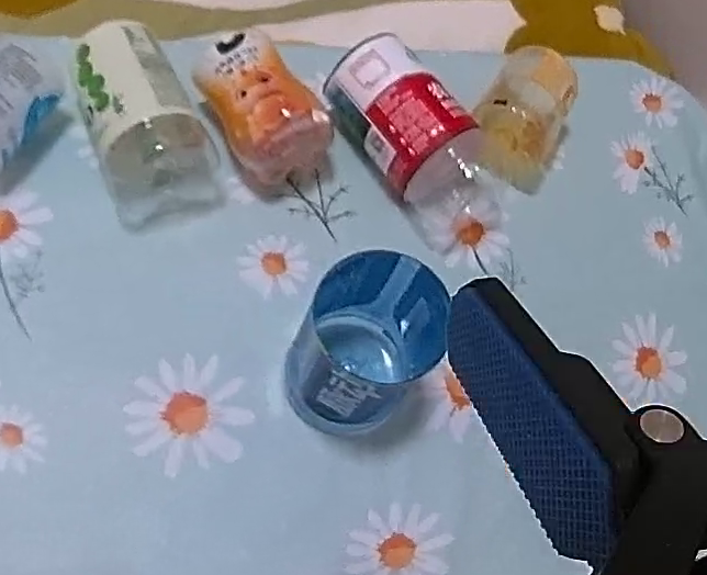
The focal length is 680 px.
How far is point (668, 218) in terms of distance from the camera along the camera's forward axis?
48.5cm

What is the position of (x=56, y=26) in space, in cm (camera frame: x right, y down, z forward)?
(-31.5, -27.4, 63.2)

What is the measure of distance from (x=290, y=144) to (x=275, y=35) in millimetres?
326

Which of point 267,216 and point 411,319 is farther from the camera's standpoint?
point 267,216

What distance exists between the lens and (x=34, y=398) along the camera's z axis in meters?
0.320

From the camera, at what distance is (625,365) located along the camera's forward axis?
1.367 ft

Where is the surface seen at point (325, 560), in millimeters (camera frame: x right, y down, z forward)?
(-6, 138, 323)

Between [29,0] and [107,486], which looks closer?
[107,486]

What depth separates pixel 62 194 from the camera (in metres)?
0.375

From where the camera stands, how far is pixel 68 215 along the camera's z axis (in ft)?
1.216

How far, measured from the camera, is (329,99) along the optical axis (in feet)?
1.411

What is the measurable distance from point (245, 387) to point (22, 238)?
15.4 centimetres

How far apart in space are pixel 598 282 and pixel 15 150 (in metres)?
0.382

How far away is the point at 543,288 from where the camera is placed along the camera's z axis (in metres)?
0.430

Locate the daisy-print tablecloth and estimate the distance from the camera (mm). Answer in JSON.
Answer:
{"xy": [128, 326], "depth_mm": 352}

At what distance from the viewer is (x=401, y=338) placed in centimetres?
35.0

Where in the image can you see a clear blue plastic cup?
[368,359]

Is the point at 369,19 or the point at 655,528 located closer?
the point at 655,528

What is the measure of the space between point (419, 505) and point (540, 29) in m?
0.529
